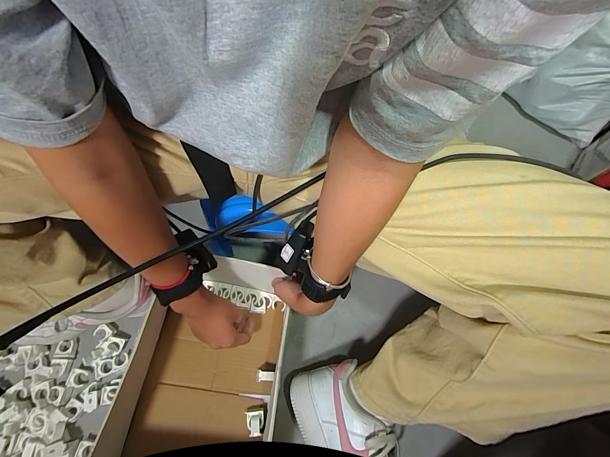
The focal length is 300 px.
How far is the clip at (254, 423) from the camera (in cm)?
47.3
